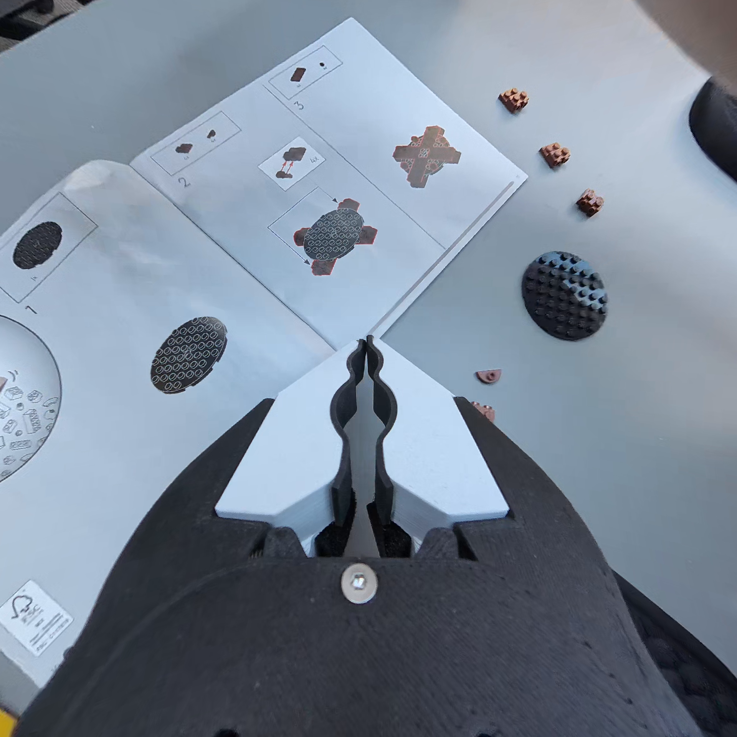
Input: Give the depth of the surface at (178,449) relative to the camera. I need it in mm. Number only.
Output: 153
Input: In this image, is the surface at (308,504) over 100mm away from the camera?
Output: No.
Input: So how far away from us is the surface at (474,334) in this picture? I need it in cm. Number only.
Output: 19.7
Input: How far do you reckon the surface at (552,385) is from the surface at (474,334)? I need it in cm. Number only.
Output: 6.0
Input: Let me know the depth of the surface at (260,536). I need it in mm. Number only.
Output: 61
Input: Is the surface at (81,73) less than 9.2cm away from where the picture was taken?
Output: No.
